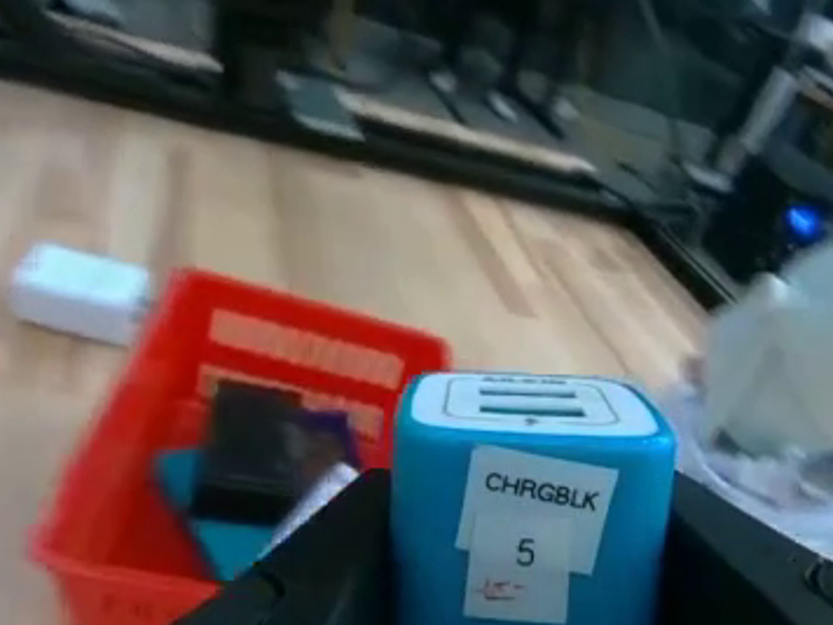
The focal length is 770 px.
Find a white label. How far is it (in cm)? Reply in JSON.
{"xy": [522, 488], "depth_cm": 8.4}
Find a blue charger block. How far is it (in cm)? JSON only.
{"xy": [232, 544], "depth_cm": 24.7}
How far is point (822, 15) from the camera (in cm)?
376.1
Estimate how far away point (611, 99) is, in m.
4.706
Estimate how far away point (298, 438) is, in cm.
27.5
